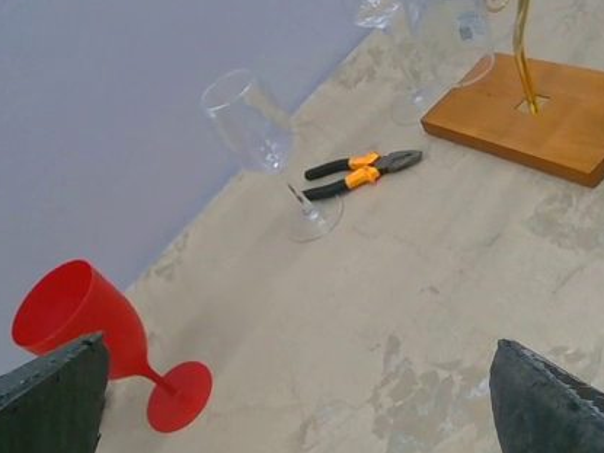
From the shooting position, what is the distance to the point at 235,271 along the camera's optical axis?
69.0cm

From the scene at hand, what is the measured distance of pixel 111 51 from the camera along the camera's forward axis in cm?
69.7

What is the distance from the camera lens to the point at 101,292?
49.7cm

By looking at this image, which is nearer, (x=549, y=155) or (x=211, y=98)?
(x=549, y=155)

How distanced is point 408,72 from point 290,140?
9.71 inches

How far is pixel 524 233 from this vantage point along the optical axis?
0.533 metres

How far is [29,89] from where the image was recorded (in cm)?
65.7

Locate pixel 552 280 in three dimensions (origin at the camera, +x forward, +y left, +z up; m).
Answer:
(0.487, -0.200, -0.043)

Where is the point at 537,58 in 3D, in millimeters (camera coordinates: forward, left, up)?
(682, -261, 184)

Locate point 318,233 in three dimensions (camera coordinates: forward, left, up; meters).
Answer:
(0.665, -0.018, -0.008)

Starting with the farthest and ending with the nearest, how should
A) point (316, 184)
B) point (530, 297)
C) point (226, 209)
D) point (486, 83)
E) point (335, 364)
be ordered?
point (226, 209), point (316, 184), point (486, 83), point (335, 364), point (530, 297)

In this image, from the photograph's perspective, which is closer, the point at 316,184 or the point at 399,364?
the point at 399,364

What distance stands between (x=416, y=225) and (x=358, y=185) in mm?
105

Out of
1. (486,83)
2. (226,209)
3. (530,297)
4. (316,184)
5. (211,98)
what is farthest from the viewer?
(226,209)

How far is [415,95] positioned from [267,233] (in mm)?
244

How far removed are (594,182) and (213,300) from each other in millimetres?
394

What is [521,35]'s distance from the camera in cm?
56.1

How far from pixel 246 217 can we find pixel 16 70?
0.933 ft

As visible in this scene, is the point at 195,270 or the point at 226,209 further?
the point at 226,209

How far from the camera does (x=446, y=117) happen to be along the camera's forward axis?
657 mm

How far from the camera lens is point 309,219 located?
0.688 m

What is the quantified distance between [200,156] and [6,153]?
225 millimetres

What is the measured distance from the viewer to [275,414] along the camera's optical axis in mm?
533
